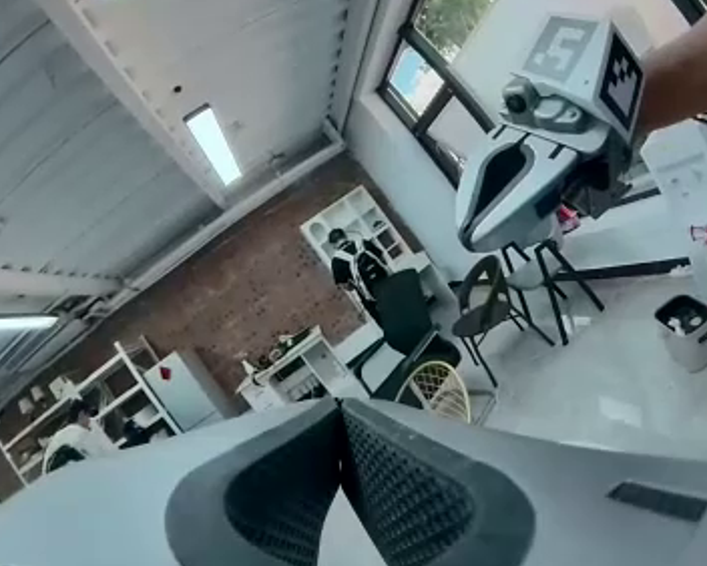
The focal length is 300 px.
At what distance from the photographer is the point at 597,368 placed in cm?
182.3

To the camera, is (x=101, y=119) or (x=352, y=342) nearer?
(x=101, y=119)

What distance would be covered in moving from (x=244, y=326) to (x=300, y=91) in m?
3.892

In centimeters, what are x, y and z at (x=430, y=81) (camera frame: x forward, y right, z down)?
(335.0, 102.5, -256.8)

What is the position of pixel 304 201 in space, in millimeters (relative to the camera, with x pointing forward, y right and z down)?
(5353, -897, -1485)

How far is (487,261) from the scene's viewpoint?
104.05 inches

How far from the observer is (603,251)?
236.8cm

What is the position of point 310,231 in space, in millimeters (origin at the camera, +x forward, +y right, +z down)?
(5094, -738, -875)

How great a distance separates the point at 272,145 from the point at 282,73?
1549 millimetres

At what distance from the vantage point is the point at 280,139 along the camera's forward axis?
445.7 cm

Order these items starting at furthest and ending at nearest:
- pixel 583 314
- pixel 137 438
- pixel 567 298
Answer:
pixel 137 438 > pixel 567 298 > pixel 583 314

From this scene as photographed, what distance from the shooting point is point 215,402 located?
436.0cm

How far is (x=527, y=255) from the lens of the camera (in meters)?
2.797

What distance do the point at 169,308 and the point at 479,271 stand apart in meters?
4.972

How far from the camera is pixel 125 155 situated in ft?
8.011

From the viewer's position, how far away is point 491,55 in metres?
2.393

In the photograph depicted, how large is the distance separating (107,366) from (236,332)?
2183 mm

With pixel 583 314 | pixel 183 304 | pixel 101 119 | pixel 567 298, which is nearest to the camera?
pixel 101 119

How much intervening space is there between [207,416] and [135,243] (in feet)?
9.563

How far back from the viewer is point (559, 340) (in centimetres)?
238.1

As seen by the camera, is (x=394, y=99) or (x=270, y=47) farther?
(x=394, y=99)

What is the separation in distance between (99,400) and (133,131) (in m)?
5.029

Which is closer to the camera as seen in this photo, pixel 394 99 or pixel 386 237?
pixel 394 99
